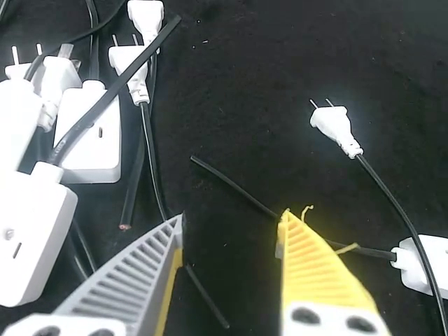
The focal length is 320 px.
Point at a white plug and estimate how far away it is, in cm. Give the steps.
Location: (332, 120)
Opposite edges: (327, 137), (346, 114)
Size in pixels = √((346 − 327)² + (137 − 114)²) = 30 px
Physical size ≈ 2.0 cm
Depth = focal length × physical size / size in pixels = 320 × 2.0 / 30 = 21.3 cm
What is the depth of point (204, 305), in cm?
15.8
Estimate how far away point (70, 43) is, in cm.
19.0
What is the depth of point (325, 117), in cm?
21.4
